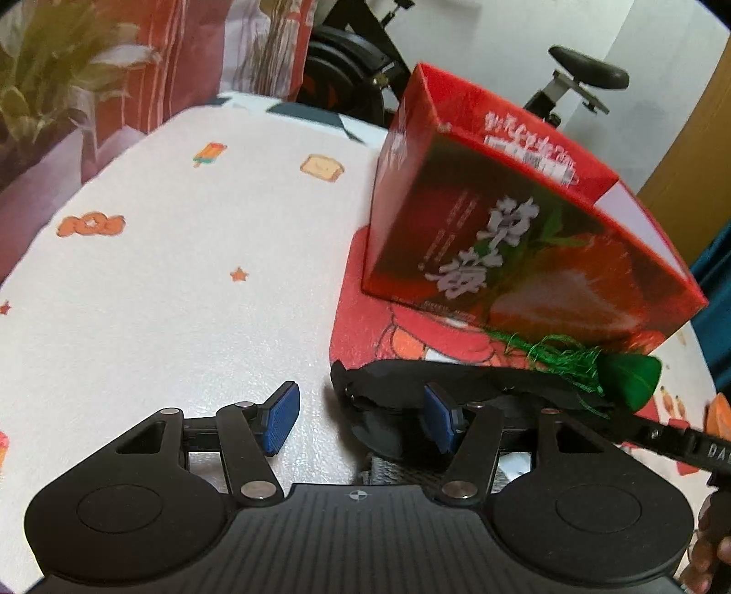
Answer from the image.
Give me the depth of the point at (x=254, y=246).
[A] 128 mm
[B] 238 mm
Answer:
[B]
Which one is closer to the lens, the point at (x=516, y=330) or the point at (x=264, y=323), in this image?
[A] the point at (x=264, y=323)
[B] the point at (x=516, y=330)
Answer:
[A]
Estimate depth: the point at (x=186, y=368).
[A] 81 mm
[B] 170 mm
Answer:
[B]
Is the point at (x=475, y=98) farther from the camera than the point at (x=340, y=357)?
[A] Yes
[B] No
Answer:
[A]
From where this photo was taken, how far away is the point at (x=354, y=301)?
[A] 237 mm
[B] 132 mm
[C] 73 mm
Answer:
[A]
